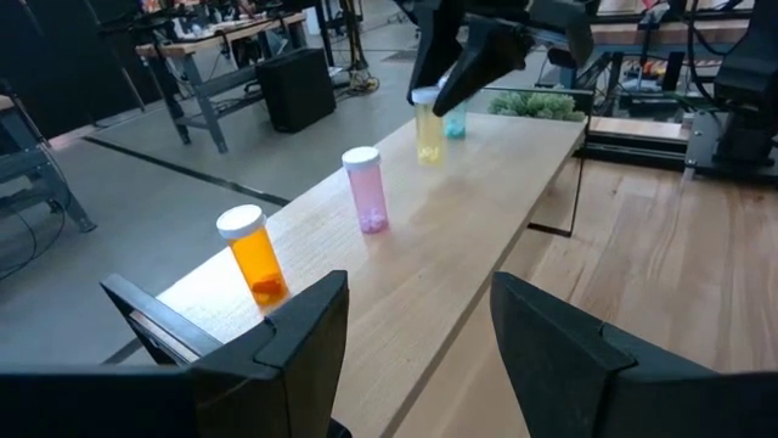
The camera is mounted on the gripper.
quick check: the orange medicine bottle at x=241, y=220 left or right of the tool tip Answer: Left
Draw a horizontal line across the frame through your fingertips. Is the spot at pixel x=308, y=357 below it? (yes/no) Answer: Yes
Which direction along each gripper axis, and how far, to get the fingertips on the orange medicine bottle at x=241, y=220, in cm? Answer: 9.6 cm left / 2.0 cm down / 11.4 cm forward
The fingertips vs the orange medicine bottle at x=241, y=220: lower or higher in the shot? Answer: Lower
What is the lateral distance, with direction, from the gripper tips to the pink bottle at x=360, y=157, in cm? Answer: 3.2 cm left
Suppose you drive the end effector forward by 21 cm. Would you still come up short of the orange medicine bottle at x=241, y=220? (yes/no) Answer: No
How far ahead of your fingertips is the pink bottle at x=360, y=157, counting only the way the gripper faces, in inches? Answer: 6.8 in
